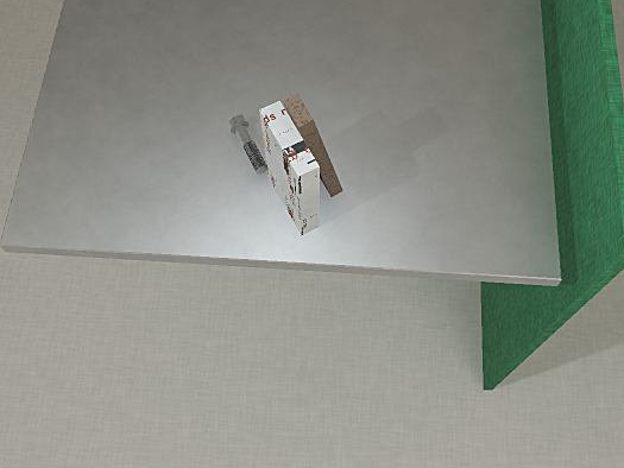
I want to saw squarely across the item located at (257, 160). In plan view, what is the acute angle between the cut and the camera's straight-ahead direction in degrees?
64°.

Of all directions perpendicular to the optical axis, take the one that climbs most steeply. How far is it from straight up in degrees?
67°.

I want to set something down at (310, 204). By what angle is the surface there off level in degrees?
90°.

